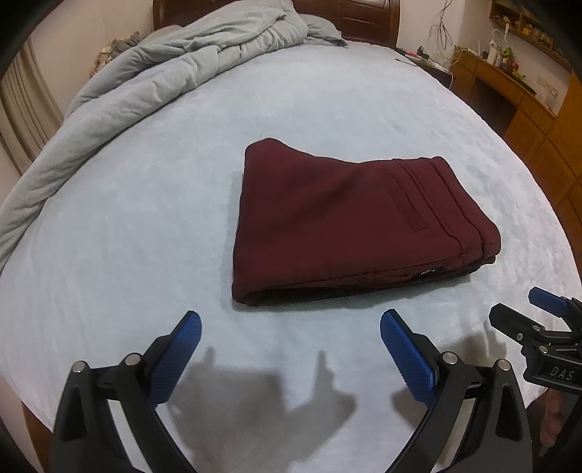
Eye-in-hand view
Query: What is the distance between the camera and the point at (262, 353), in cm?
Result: 18.7 cm
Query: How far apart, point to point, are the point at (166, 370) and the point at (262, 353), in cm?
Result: 12.5 cm
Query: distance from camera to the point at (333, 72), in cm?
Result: 57.0 cm
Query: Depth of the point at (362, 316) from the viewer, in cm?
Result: 20.4 cm
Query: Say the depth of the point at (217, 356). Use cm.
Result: 18.4 cm
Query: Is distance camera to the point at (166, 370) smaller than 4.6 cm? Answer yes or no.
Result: no
